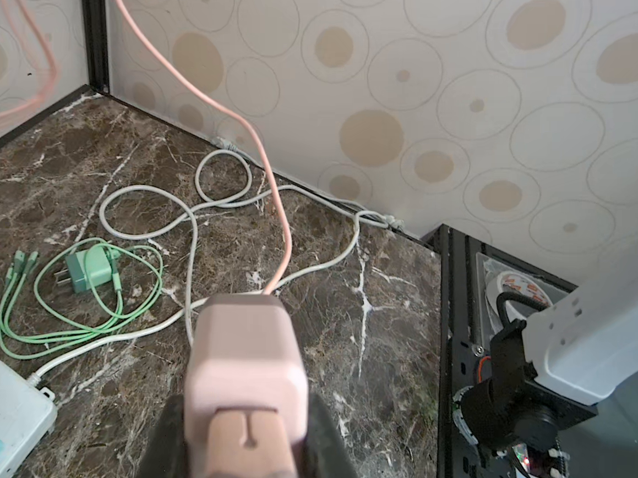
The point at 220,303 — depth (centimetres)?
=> 9.1
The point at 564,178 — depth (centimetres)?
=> 63.2
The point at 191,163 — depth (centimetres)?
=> 59.8
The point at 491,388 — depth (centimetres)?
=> 45.5
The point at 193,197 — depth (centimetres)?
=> 55.7
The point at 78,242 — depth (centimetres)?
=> 42.7
